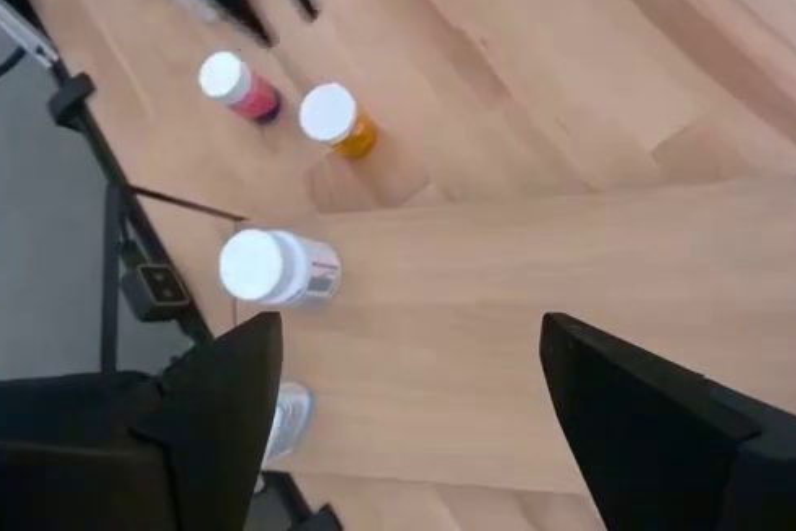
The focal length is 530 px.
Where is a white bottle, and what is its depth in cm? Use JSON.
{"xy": [279, 267], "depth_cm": 31.5}
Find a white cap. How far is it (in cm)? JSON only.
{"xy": [329, 105], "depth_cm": 39.8}
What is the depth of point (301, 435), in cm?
39.3
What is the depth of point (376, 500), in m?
0.418
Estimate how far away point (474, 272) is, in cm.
37.1
